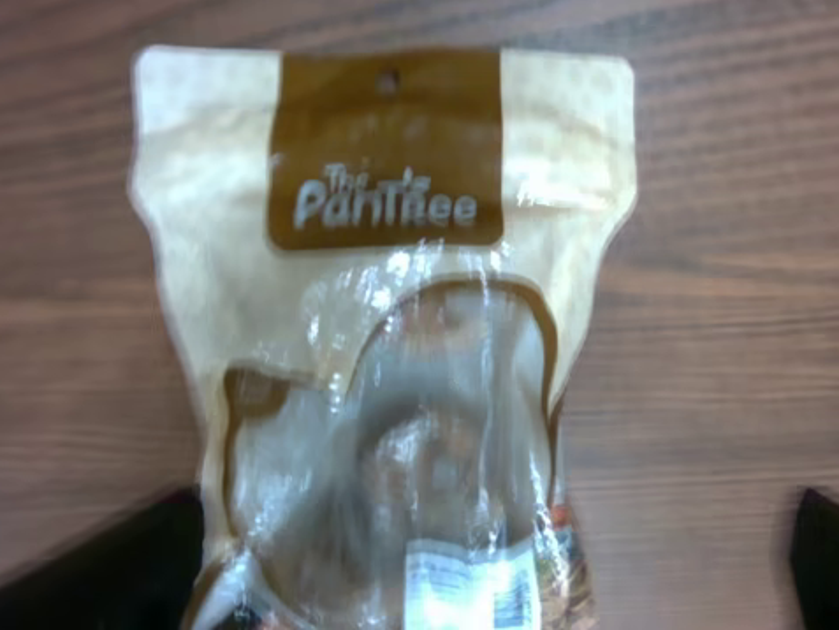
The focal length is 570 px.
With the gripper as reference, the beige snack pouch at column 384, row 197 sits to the left.
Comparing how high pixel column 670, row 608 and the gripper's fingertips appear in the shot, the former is lower.
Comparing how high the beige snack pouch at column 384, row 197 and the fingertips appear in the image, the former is higher.
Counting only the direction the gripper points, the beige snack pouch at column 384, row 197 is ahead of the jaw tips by 3.8 in.
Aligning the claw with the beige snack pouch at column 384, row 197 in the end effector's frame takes 1.2 in left and 1.1 in up.
